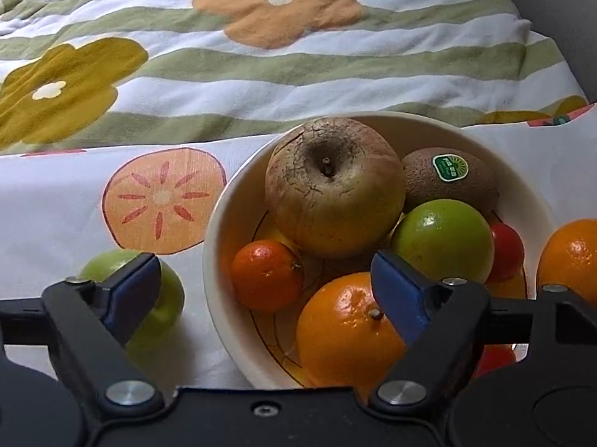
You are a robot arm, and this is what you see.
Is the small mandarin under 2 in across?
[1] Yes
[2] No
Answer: 1
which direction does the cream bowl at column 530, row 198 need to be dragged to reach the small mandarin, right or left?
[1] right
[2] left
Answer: 2
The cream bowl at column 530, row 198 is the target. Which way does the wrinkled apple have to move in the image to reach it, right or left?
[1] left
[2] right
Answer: 2
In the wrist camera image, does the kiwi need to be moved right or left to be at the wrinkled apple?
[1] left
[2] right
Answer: 1
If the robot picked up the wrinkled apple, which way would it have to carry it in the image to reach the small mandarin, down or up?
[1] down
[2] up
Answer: 1
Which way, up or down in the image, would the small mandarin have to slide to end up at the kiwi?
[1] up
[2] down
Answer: 1
